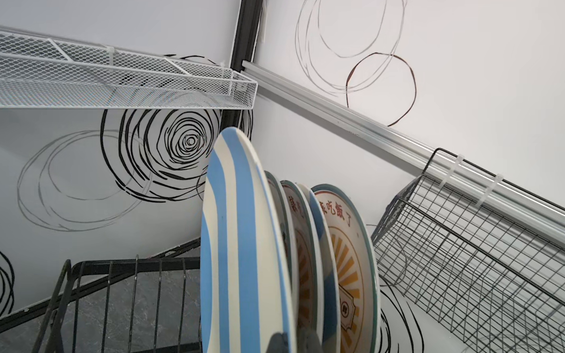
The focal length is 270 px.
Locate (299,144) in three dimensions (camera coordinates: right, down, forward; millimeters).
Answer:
(37, -62, 571)

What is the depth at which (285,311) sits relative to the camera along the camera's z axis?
89 mm

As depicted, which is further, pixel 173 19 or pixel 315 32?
pixel 315 32

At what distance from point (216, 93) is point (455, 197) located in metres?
0.448

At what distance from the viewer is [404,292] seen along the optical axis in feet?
1.549

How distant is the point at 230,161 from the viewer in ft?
0.559

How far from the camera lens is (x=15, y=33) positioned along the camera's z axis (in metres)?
0.338

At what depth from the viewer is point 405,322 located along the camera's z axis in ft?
1.564

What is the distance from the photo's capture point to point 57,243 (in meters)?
0.485

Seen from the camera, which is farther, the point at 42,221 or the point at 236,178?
the point at 42,221

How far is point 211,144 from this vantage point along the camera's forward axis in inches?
25.57

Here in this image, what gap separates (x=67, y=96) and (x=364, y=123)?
40.5 centimetres

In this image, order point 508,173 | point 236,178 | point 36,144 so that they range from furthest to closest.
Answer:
1. point 36,144
2. point 508,173
3. point 236,178

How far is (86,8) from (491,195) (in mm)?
588

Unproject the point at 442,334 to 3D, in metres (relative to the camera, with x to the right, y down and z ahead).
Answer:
(0.280, 0.259, 0.439)

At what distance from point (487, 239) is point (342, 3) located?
1.371 ft

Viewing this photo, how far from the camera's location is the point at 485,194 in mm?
341

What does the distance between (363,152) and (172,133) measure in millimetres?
384

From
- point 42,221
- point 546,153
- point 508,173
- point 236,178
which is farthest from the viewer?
point 42,221

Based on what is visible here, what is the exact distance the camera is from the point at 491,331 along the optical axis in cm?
39.1

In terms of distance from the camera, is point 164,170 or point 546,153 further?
point 164,170

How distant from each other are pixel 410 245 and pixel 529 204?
180 mm

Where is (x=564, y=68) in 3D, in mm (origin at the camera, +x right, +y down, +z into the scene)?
(330, -118, 307)
